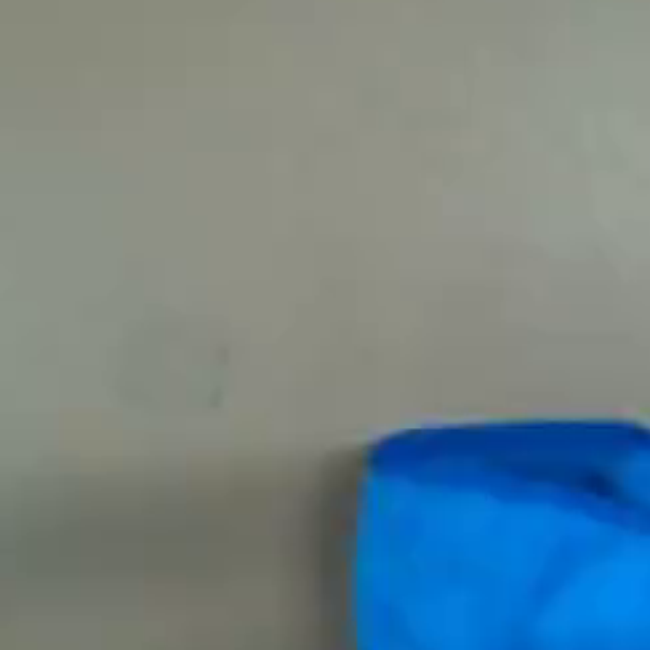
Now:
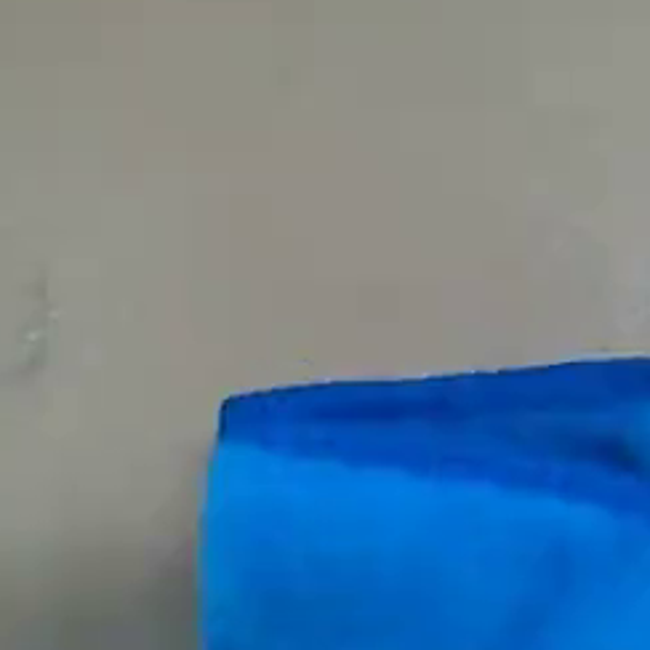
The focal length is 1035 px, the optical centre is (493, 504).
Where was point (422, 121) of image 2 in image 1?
[483, 257]
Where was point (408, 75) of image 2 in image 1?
[475, 227]
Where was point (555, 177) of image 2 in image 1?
[565, 298]
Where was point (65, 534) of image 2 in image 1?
[236, 509]
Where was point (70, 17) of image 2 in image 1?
[253, 172]
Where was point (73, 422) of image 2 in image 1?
[244, 437]
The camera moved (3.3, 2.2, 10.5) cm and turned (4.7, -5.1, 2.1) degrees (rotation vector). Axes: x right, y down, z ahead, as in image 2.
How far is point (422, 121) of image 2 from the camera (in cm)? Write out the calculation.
Match in image 1: (483, 257)
Lens distortion: small
With the camera's turn undone = (483, 257) rotated by (-4.7, 5.1, -2.1) degrees = (567, 344)
Shift in y = 344 - 121 = 223 px
Pixels from centre = 344 - 504 = -160 px
Depth = (focal length · move down - pixels from centre · move ahead) / shift = (1035 · 2.2 - (-160) · 10.5) / 223 = (2277 - (-1680)) / 223 = 3957 / 223 = 17.7 cm
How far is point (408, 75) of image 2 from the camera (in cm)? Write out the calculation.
Match in image 1: (475, 227)
Lens distortion: small
With the camera's turn undone = (475, 227) rotated by (-4.7, 5.1, -2.1) degrees = (558, 315)
Shift in y = 315 - 75 = 240 px
Pixels from centre = 315 - 504 = -189 px
Depth = (focal length · move down - pixels from centre · move ahead) / shift = (1035 · 2.2 - (-189) · 10.5) / 240 = (2277 - (-1984.5)) / 240 = 4261.5 / 240 = 17.8 cm
